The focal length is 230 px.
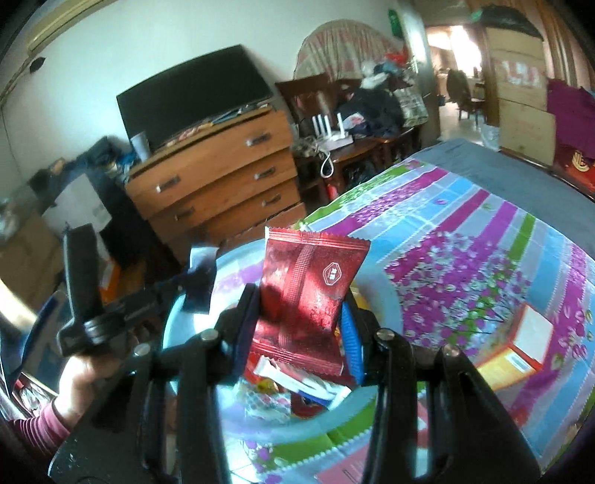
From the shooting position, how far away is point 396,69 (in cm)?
139.7

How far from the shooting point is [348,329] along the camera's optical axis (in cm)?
8.6

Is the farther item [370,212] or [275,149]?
[275,149]

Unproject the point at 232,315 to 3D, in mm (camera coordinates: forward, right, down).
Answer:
(87, -25, 32)

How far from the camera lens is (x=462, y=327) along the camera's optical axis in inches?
12.04

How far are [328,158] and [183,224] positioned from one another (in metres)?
0.868

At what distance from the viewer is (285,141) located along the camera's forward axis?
1.017m

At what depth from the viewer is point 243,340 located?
0.259ft

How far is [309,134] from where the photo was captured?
1449 mm

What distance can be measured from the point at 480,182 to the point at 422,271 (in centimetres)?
50.9

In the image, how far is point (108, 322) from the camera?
125mm

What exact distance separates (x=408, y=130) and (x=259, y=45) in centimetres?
126.9

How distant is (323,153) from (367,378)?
4.309ft

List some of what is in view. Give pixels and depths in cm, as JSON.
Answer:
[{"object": "red snack packet", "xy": [309, 294], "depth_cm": 10.5}]

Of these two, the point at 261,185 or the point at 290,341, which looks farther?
the point at 261,185

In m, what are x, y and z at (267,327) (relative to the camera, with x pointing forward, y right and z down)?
(0.108, -0.013, 0.045)

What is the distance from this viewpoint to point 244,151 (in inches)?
37.43

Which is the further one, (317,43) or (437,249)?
(317,43)
